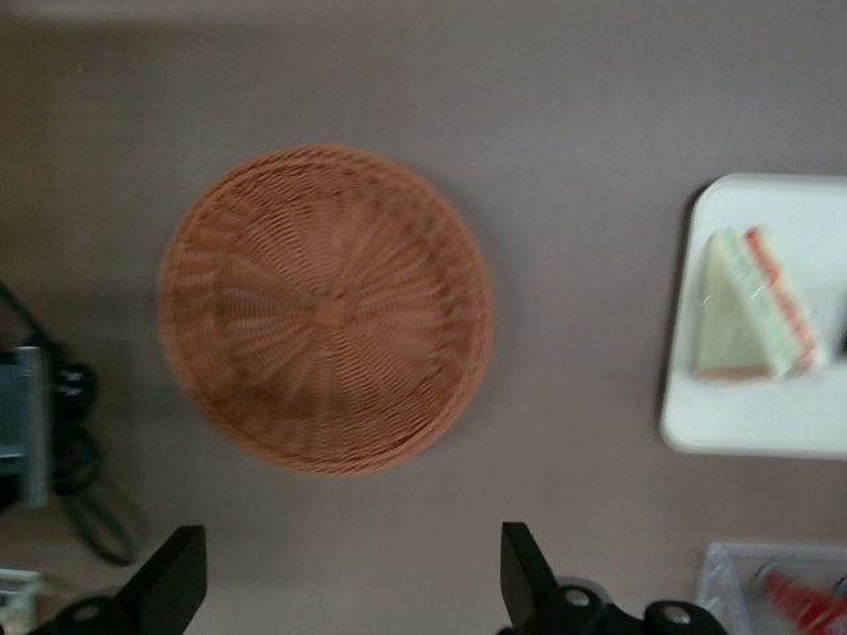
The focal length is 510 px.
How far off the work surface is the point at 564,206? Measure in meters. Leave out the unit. 0.000
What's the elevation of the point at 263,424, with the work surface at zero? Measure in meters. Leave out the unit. 0.036
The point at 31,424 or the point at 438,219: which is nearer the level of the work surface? point at 438,219
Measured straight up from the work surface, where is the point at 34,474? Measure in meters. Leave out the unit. 0.074
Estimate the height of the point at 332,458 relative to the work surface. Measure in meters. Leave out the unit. 0.046
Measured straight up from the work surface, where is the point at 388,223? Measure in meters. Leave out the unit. 0.017
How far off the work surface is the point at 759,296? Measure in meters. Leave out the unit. 0.035
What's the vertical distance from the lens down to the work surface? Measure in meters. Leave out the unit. 0.494
